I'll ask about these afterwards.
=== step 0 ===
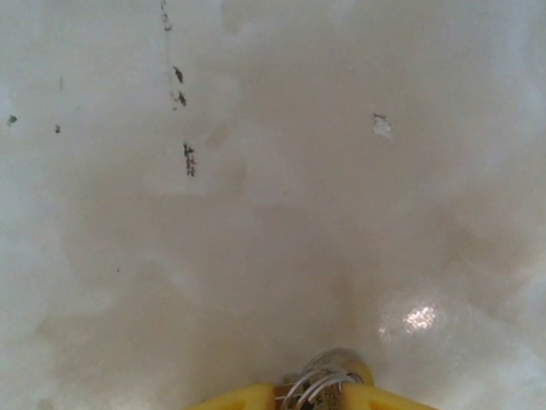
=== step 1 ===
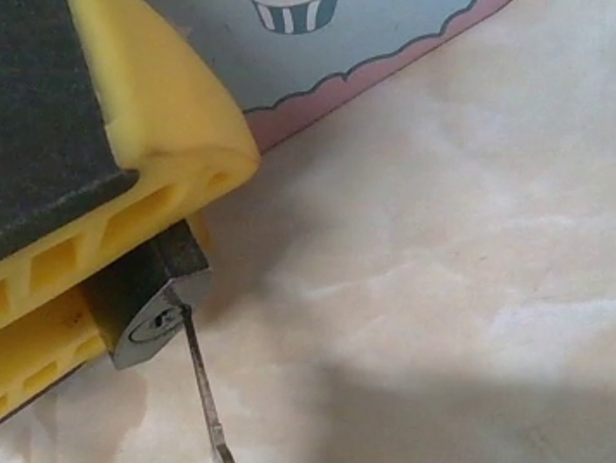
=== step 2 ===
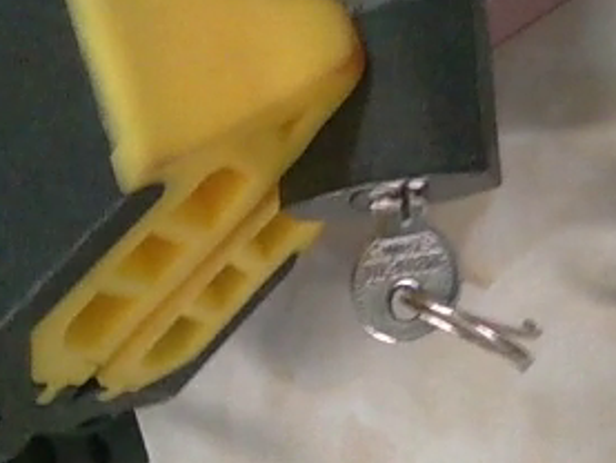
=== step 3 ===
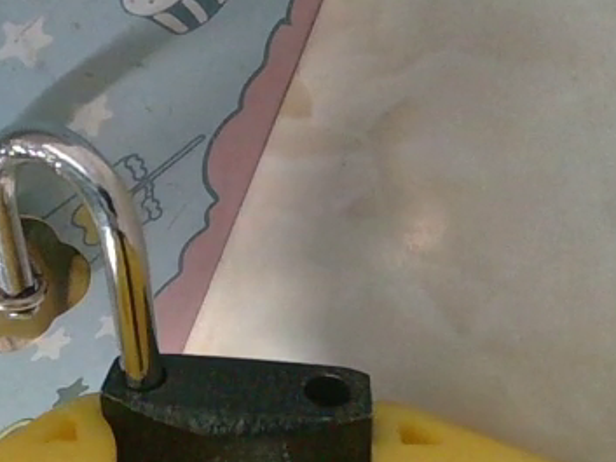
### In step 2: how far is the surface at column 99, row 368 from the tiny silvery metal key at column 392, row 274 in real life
Around 4.7 centimeters.

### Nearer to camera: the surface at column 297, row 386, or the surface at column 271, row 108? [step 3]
The surface at column 297, row 386.

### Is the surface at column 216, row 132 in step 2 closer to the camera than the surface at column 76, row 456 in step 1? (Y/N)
Y.

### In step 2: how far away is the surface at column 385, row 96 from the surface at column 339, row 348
Around 8.8 centimeters.

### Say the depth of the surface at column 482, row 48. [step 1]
Around 12.6 centimeters.

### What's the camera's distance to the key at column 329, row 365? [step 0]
Around 9.7 centimeters.

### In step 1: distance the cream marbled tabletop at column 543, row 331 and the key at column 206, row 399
Around 5.6 centimeters.

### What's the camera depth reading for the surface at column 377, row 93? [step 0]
Around 9.3 centimeters.

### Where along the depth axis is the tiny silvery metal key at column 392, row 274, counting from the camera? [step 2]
Around 12.0 centimeters.

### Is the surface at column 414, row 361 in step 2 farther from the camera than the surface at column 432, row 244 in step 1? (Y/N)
Y.

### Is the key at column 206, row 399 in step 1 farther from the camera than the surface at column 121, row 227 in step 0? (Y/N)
Y.

